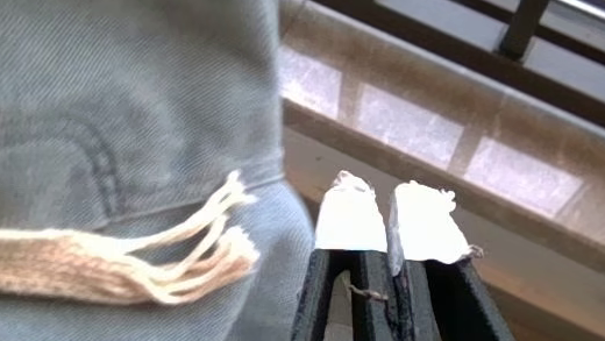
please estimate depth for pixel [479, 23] The depth is 60.4 cm.
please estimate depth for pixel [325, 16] The depth is 67.4 cm.
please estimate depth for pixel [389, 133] The depth is 63.7 cm.
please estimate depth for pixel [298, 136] The depth is 68.0 cm.
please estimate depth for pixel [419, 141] The depth is 63.4 cm.
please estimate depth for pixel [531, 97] The depth is 63.9 cm.
